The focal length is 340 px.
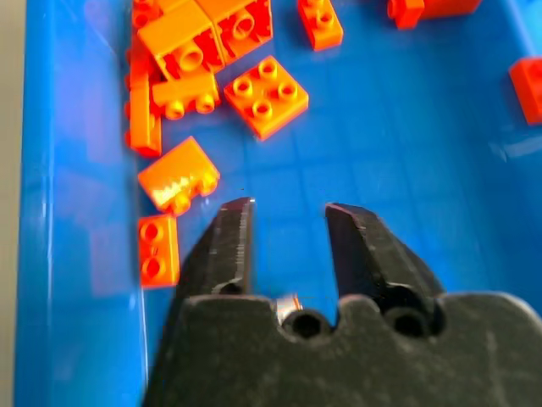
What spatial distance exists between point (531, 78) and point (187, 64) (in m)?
0.164

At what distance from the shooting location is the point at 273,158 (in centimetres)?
16.6

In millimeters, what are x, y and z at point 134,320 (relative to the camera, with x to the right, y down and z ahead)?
(-58, 51, 144)

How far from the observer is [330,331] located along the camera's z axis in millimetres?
60

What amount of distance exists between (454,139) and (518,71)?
0.149ft

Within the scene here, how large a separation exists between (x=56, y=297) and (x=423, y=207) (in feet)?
0.498

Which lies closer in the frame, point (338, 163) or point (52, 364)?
point (52, 364)

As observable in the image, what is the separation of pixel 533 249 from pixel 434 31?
122mm

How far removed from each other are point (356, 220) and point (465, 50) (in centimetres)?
15.0

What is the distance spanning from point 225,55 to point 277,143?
5.6cm

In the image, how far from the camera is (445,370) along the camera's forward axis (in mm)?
49

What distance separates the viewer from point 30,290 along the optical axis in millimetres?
97

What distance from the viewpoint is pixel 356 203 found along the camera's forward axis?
159mm

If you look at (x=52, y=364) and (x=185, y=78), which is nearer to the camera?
(x=52, y=364)

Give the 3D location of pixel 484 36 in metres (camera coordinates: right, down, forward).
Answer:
(0.116, -0.088, 0.175)

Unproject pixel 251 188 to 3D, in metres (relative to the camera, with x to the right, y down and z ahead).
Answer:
(-0.007, -0.007, 0.163)

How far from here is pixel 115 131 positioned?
0.158 metres

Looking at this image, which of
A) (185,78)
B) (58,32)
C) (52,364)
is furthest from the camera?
(185,78)

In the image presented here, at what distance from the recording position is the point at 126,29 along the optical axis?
7.02 inches

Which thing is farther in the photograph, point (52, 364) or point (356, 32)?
point (356, 32)

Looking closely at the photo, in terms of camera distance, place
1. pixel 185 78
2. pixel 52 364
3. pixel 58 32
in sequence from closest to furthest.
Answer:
pixel 52 364
pixel 58 32
pixel 185 78

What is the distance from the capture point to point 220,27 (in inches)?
6.32

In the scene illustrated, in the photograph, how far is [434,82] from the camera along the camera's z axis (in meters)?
0.173
